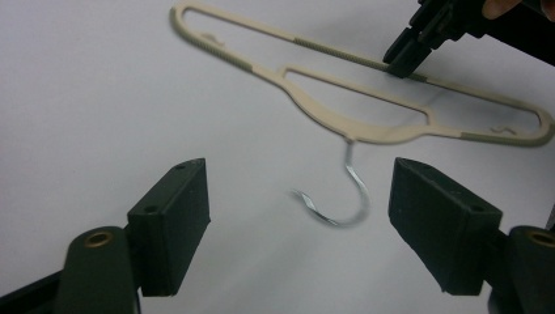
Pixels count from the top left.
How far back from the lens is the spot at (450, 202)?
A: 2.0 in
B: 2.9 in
B: 2.9 in
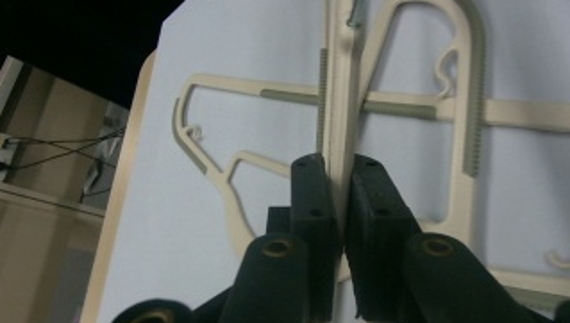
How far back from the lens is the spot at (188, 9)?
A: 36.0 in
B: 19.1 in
B: 19.1 in
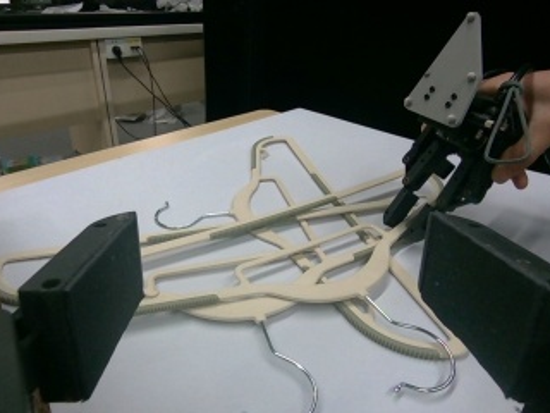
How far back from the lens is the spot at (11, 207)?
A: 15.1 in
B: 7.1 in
A: 15.1 in
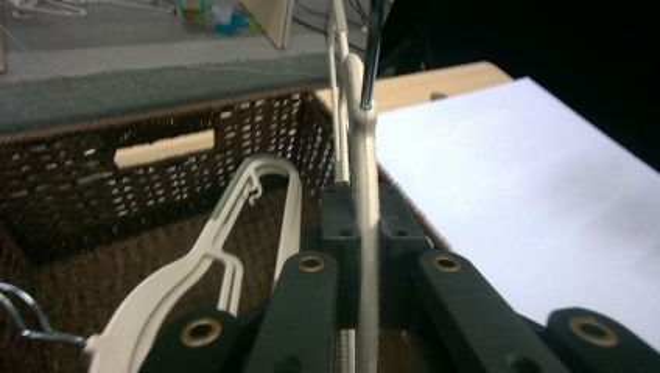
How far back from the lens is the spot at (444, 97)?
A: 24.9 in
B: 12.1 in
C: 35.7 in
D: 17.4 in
A: 24.9 in
